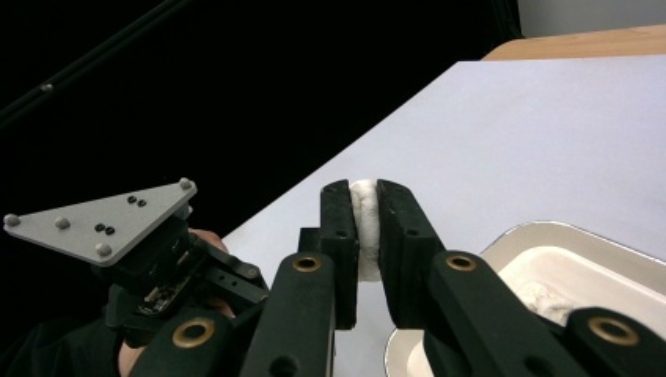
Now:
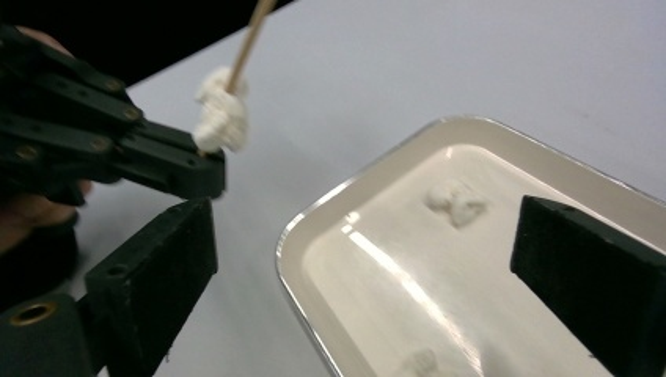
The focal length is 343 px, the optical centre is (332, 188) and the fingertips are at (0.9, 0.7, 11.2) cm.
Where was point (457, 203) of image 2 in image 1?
[542, 307]
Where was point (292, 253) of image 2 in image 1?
[397, 358]
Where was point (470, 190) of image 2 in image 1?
[554, 293]
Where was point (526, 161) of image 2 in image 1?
[607, 259]
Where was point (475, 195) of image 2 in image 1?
[559, 298]
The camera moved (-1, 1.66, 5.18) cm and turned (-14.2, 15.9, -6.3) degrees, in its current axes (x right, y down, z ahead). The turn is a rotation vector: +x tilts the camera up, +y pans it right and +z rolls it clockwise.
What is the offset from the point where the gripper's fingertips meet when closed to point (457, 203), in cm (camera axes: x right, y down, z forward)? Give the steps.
Same point in image 1: (542, 307)
Lens distortion: small
Without the rotation = (542, 307) rotated by (14.2, -15.9, 6.3) degrees = (413, 223)
Disparity in x = 413 − 457 = -44 px
Pixels from centre = 413 − 332 = 81 px
Depth = (focal length × move right − pixels from centre × move ahead) ÷ disparity = (343 × (-1) − 81 × 5.18) ÷ (-44) = (-343 − 419.58) ÷ (-44) = -762.58 ÷ (-44) = 17.3 cm
Right of the camera = (x − centre x) × depth ÷ focal length = (457 − 332) × 17.3 ÷ 343 = 6.3 cm
Down from the camera = (y − centre y) × depth ÷ focal length = (203 − 188) × 17.3 ÷ 343 = 0.8 cm
From the fingertips = (right, down, depth) − fingertips = (6.3, 0.8, 17.3) − (0.9, 0.7, 11.2) = (5.4, 0.1, 6.1) cm
Between the fingers? no
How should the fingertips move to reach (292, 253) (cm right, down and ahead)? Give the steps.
Same point in image 1: (397, 358)
Lens distortion: small
Without the rotation = (397, 358) rotated by (14.2, -15.9, 6.3) degrees = (286, 261)
Disparity in y = 261 − 253 = 8 px, too small to triangulate
Depth ≈ 18.7 cm
Right of the camera = (x − centre x) × depth ÷ focal length = (292 − 332) × 18.7 ÷ 343 = -2.2 cm
Down from the camera = (y − centre y) × depth ÷ focal length = (253 − 188) × 18.7 ÷ 343 = 3.5 cm
From the fingertips = (right, down, depth) − fingertips = (-2.2, 3.5, 18.7) − (0.9, 0.7, 11.2) = (-3.1, 2.8, 7.5) cm
Between the fingers? no
